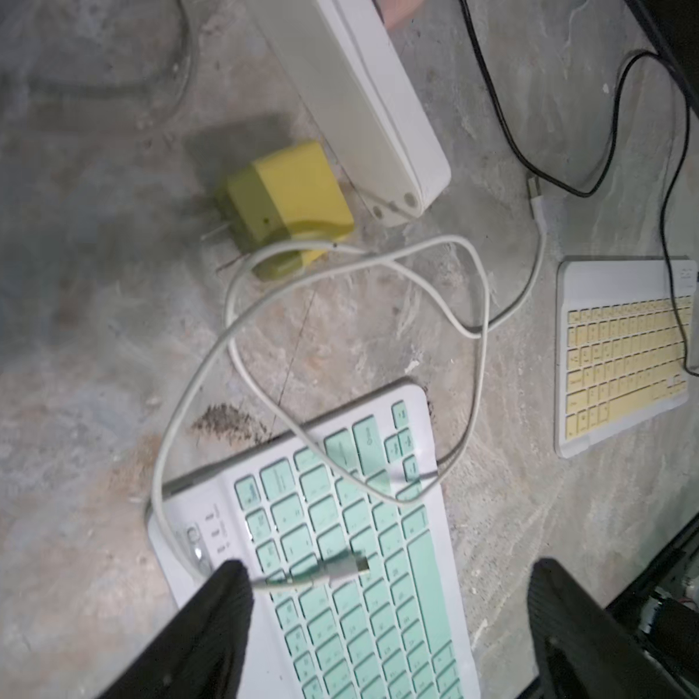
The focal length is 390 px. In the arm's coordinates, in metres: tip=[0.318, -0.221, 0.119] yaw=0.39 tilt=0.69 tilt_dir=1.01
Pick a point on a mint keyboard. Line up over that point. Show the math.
Mint keyboard: pixel (369, 639)
Going straight down, the gripper lands at: (260, 451)
Offset right in the picture ≈ 0.060 m
Offset up in the picture ≈ -0.118 m
Picture right, in the arm's axes = (cos(yaw), sin(yaw)) = (cos(0.39), sin(0.39)) = (0.925, 0.380)
Picture up, in the arm's axes = (-sin(yaw), cos(yaw)) = (-0.380, 0.925)
Move = offset right × picture right + offset up × picture up = 0.060 × (0.925, 0.380) + (-0.118) × (-0.380, 0.925) = (0.100, -0.086) m
Goal = tip + move = (0.318, -0.221) + (0.100, -0.086) = (0.418, -0.307) m
Length of the move = √(0.100² + (-0.086)²) = 0.132 m
Lined up before moving (within 0.02 m)? 0.132 ≥ 0.02, so no
